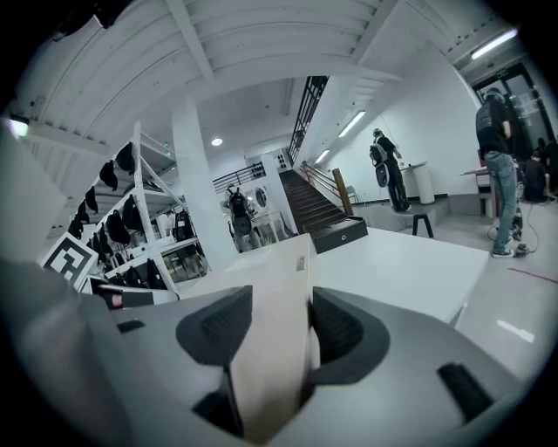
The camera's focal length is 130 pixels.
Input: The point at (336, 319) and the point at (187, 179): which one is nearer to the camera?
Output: The point at (336, 319)
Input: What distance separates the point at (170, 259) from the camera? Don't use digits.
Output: Three hundred seventy-six centimetres
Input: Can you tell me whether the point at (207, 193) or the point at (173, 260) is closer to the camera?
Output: The point at (207, 193)
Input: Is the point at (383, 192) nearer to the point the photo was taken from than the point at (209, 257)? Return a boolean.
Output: False
